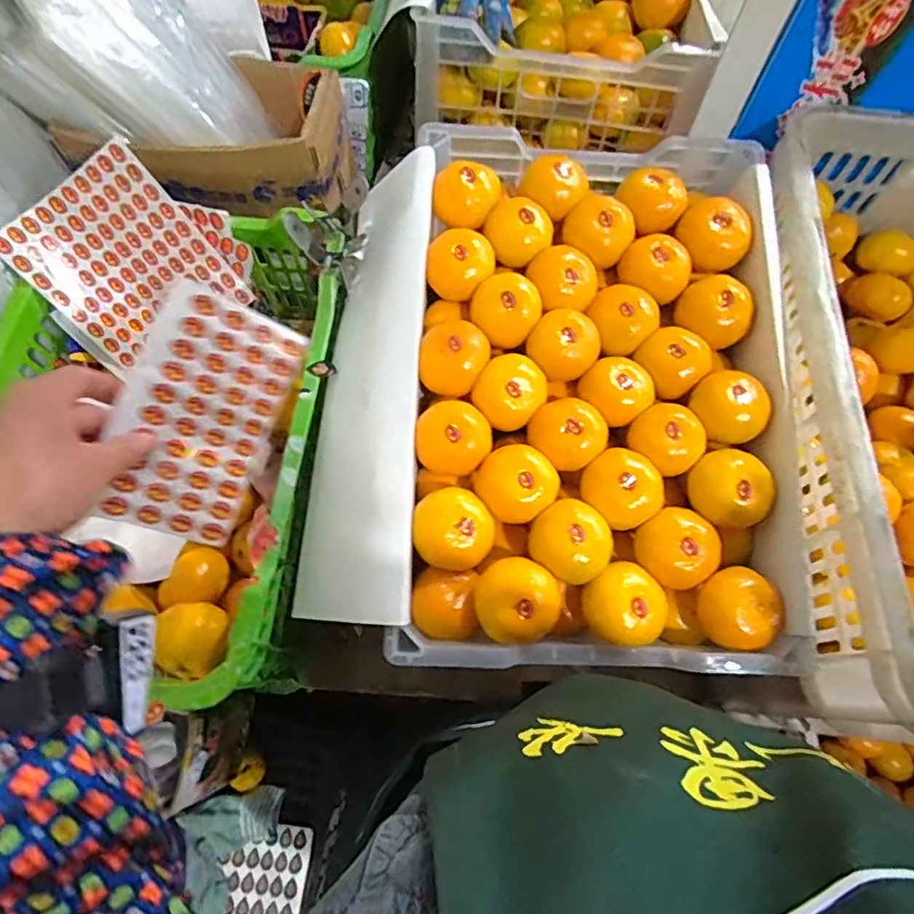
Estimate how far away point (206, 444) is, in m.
0.376
